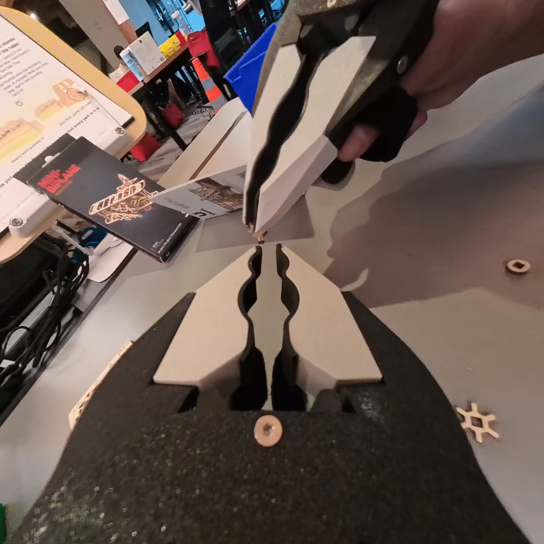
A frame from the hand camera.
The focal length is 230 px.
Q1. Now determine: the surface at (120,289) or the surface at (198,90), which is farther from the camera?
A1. the surface at (198,90)

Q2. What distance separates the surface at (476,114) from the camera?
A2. around 21.1 cm

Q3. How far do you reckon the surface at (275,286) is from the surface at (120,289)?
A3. around 27.5 cm

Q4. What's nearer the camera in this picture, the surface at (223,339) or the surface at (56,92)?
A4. the surface at (223,339)

